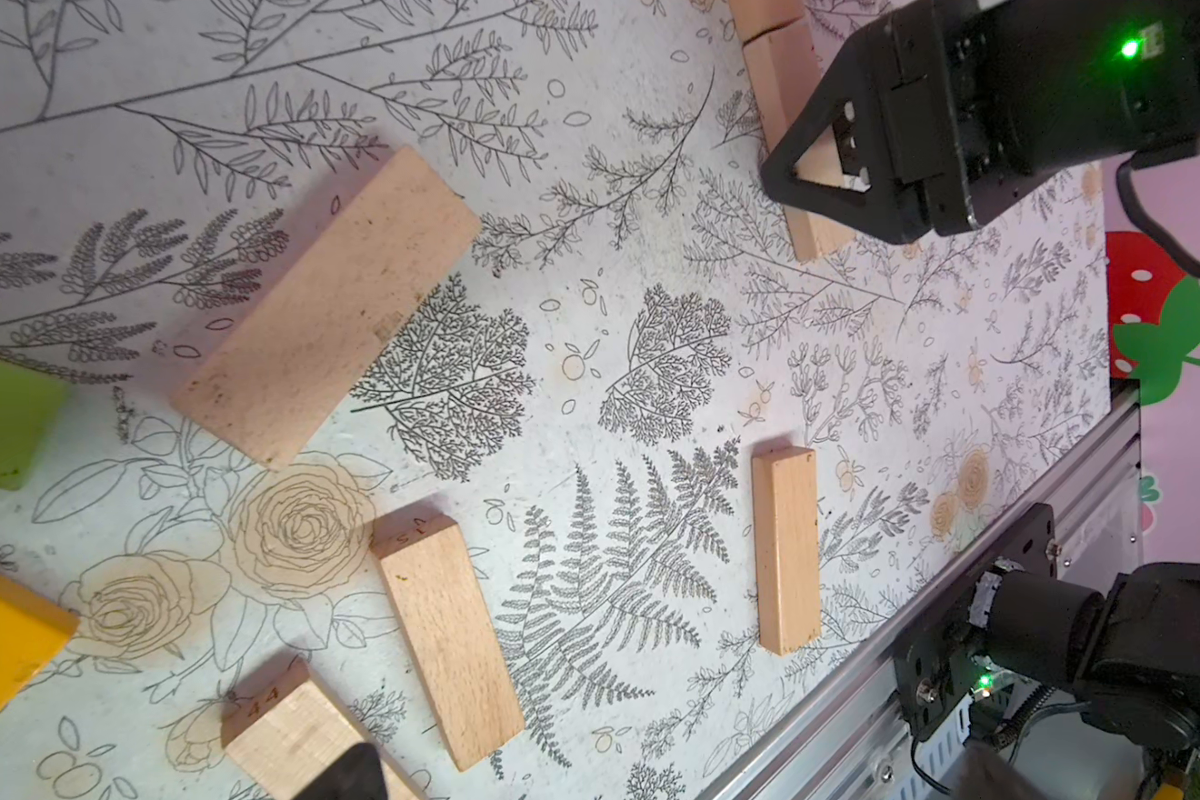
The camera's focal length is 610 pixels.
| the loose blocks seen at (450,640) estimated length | 3.2 in |
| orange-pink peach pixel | No orange-pink peach visible |
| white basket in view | Nope |
